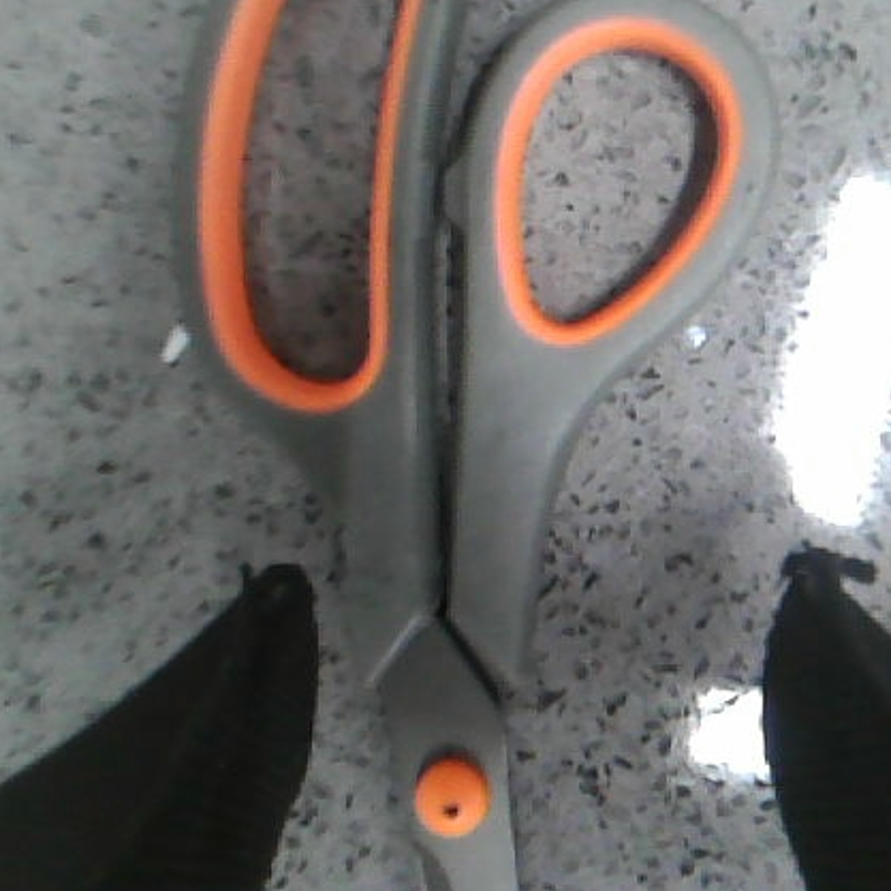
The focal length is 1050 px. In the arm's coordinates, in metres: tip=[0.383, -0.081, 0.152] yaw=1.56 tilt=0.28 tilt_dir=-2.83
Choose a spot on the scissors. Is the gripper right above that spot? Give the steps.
Scissors: pixel (439, 603)
Spot straight below the gripper: (557, 568)
Error right in the picture ~ -0.016 m
Error up in the picture ~ -0.005 m
Picture right, in the arm's axes = (cos(yaw), sin(yaw)) = (cos(1.56), sin(1.56)) = (0.011, 1.000)
Picture up, in the arm's axes = (-sin(yaw), cos(yaw)) = (-1.000, 0.011)
Move = error right * picture right + error up * picture up = -0.016 * (0.011, 1.000) + (-0.005) * (-1.000, 0.011) = (0.005, -0.016) m
Target = tip + move = (0.383, -0.081) + (0.005, -0.016) = (0.388, -0.097) m
Length of the move = sqrt(0.005**2 + (-0.016)**2) = 0.017 m
Lined up (within 0.02 m)? 0.017 < 0.02, so yes
